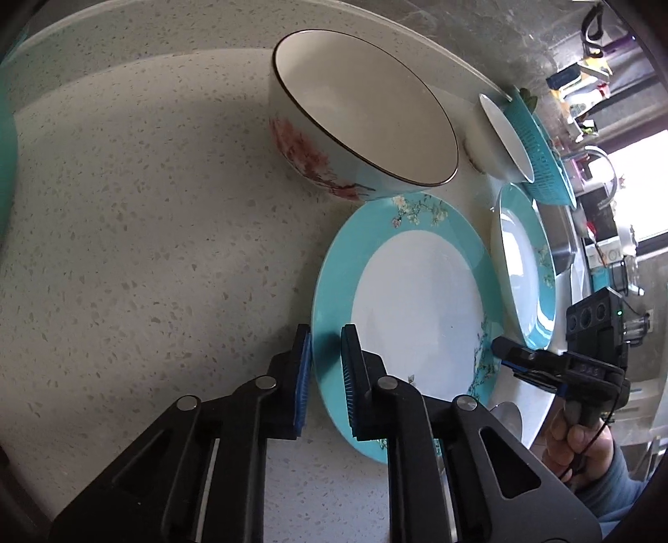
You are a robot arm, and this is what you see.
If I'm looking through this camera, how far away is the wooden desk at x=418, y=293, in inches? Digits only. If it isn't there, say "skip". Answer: skip
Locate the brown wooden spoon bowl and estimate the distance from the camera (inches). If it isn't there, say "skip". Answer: skip
Guess how far the smaller plain white bowl is from the lens. In inches, please. Digits only. If it isn't there, say "skip". Answer: 9.3
Do you have the counter in sight? Yes or no? Answer: yes
What's the camera's distance to the spot at x=269, y=207, in inches? Digits only. Answer: 5.0
Give me the depth of the spot at x=398, y=297. In inches, please. Digits only. Answer: 5.8
